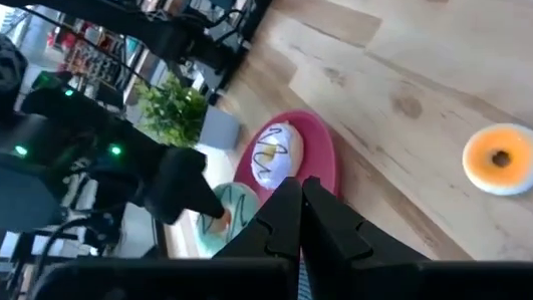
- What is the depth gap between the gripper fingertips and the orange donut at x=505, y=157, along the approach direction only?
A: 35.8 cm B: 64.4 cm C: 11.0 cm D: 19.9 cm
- C: 11.0 cm
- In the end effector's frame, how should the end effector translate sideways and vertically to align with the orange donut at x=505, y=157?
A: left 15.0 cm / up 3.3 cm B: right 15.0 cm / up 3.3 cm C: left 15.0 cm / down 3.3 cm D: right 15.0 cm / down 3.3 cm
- D: right 15.0 cm / down 3.3 cm
